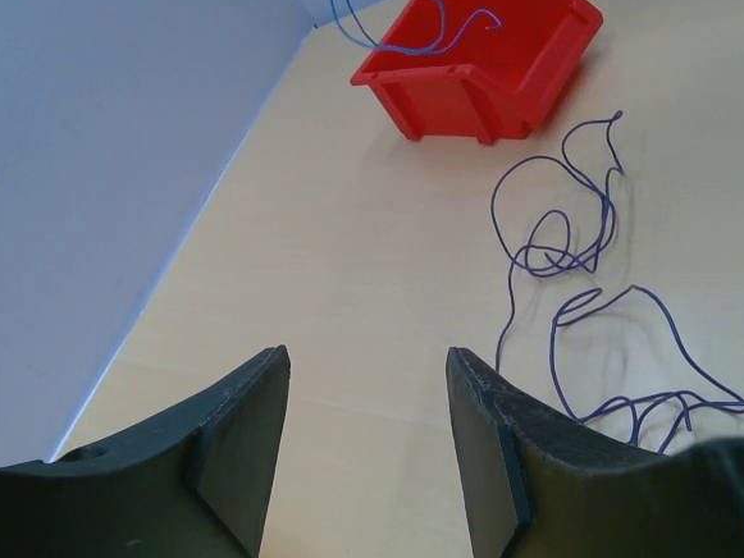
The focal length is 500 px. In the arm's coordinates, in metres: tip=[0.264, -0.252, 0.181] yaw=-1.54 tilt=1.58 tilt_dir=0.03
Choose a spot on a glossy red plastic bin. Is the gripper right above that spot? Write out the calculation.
Glossy red plastic bin: at (489, 88)
Going straight down, the gripper lands at: (549, 505)
Gap right in the image ≈ 0.039 m (measured parallel to the ground, though from here the point appears left of the landing spot)
Gap up in the image ≈ 0.276 m
Image right, in the arm's axes = (cos(yaw), sin(yaw)) = (cos(-1.54), sin(-1.54)) = (0.031, -1.000)
Image up, in the arm's axes = (-sin(yaw), cos(yaw)) = (1.000, 0.031)
Move = gap right × image right + gap up × image up = 0.039 × (0.031, -1.000) + 0.276 × (1.000, 0.031) = (0.277, -0.030) m
Target = tip + move = (0.264, -0.252) + (0.277, -0.030) = (0.541, -0.282) m
Length of the move = √(0.277² + (-0.030)²) = 0.279 m
Lined up (within 0.02 m)? 0.279 ≥ 0.02, so no
